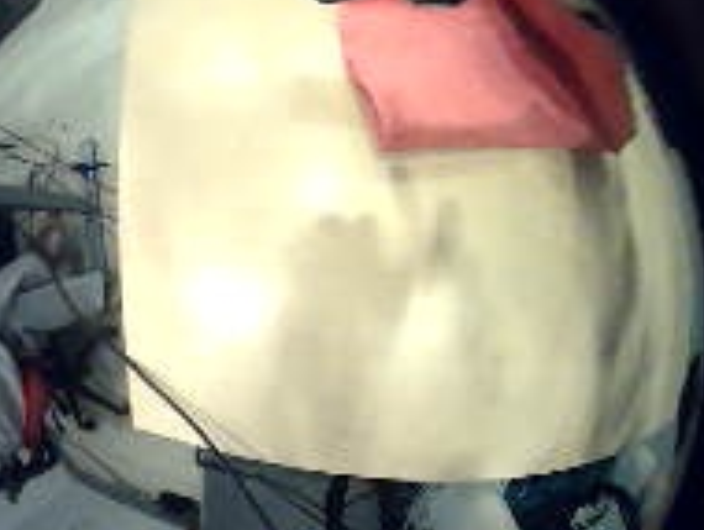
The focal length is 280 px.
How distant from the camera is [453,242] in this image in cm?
25.2

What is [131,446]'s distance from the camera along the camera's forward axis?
90.6 cm

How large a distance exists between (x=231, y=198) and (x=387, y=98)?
0.15 metres

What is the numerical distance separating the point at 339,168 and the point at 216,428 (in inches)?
11.02

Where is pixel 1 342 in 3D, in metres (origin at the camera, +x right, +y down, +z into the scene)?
(-0.899, 0.178, 0.306)

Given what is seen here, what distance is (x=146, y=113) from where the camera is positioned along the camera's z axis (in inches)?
8.67

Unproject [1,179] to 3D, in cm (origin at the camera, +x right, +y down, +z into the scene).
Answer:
(-192.1, -69.5, 73.6)

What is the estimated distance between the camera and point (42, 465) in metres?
0.38

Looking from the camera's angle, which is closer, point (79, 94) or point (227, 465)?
point (227, 465)

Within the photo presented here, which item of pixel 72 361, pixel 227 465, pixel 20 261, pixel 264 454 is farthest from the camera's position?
pixel 72 361

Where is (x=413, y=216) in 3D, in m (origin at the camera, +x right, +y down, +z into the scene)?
(0.051, -0.039, 0.247)

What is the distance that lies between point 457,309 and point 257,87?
26.0cm

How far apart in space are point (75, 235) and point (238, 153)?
1260mm

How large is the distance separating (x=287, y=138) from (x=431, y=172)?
12.4cm

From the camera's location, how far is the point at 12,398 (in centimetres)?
30.3

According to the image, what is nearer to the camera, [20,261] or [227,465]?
[227,465]

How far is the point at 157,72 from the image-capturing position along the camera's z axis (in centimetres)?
22.0

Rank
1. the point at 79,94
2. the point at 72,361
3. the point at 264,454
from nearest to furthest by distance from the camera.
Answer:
the point at 264,454
the point at 72,361
the point at 79,94

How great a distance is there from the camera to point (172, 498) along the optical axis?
0.92 metres

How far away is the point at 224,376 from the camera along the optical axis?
0.768 feet

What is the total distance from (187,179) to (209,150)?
3.5 cm

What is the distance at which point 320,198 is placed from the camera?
0.24 metres
